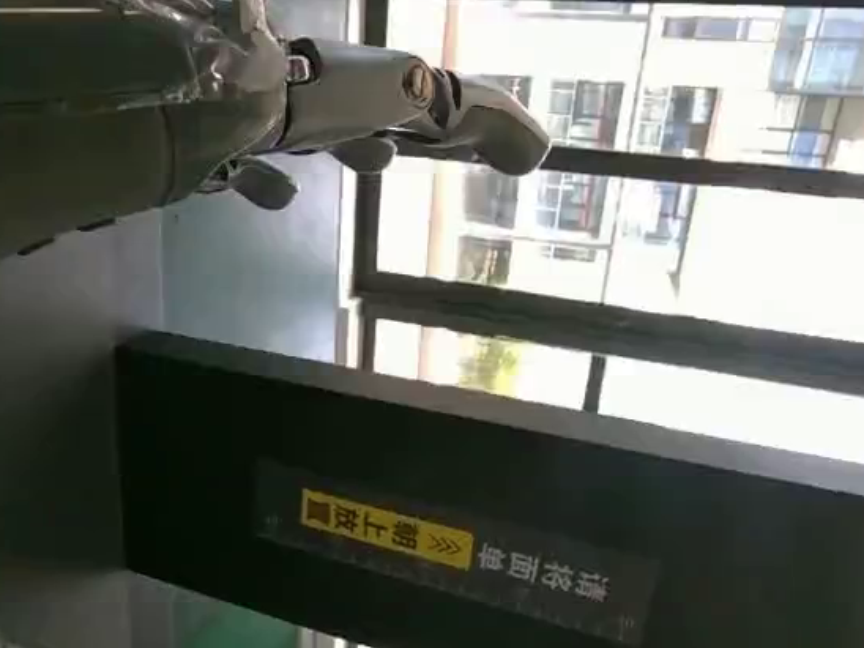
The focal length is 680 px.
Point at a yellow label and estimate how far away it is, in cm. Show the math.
Location: (410, 536)
Opposite edges: (303, 507), (471, 552)
Apparent size = sqrt((471 - 303)^2 + (552 - 507)^2) = 174 px
Actual size ≈ 8.7 cm
Depth = focal length * actual size / apparent size = 680 * 8.7 / 174 = 34.0 cm
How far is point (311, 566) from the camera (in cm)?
34.9
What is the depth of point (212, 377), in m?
0.352
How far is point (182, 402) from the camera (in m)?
0.361
